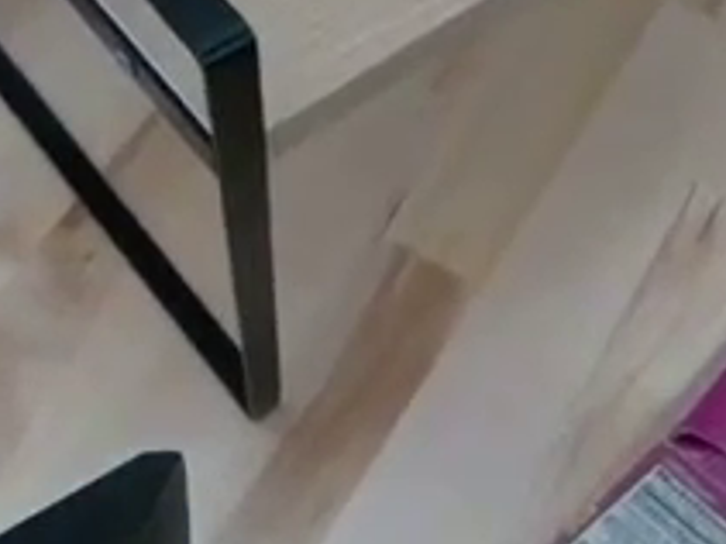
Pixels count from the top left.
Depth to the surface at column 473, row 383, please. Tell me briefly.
Maybe 36.0 cm.
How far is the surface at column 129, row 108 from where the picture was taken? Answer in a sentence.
That's 39.9 cm.
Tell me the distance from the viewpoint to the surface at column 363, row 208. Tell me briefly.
About 38.7 cm.
